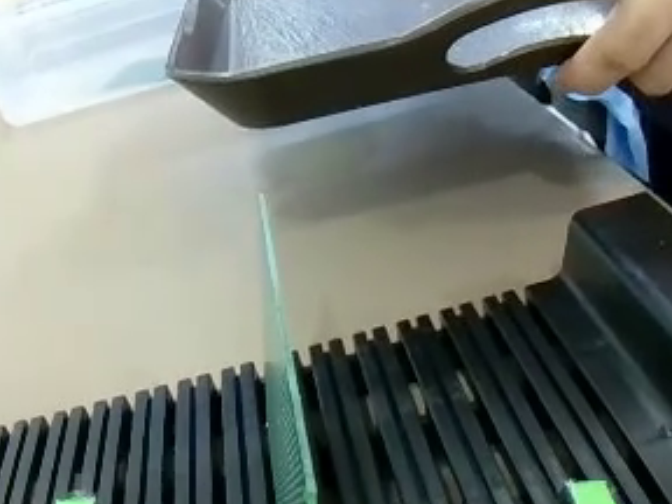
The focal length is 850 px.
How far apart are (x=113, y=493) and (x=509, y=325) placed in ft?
0.478

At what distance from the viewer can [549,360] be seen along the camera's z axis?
0.266m

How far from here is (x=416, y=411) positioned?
0.263 m

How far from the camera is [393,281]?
1.160 ft

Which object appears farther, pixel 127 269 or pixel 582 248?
pixel 127 269

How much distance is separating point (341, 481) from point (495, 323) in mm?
85

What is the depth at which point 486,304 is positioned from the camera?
1.002 feet

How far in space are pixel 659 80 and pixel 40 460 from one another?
10.27 inches

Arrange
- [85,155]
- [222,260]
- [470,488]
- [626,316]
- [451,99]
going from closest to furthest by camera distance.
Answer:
1. [470,488]
2. [626,316]
3. [222,260]
4. [451,99]
5. [85,155]

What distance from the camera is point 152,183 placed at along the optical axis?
21.05 inches

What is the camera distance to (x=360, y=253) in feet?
1.257

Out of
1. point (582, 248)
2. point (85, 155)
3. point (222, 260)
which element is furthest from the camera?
point (85, 155)

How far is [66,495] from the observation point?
260 mm

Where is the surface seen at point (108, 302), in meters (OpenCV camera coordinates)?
(-0.110, 0.024, 0.396)

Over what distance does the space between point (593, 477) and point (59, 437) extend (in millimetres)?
184

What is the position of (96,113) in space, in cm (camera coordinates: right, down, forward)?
(-21.3, -12.5, 72.7)

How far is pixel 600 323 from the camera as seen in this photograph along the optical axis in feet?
0.891

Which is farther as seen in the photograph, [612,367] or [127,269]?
[127,269]

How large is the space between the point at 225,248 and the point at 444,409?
0.189 meters

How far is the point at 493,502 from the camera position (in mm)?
222

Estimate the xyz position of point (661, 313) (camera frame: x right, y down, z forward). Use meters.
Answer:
(0.094, 0.018, 0.232)

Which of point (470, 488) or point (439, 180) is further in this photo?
point (439, 180)
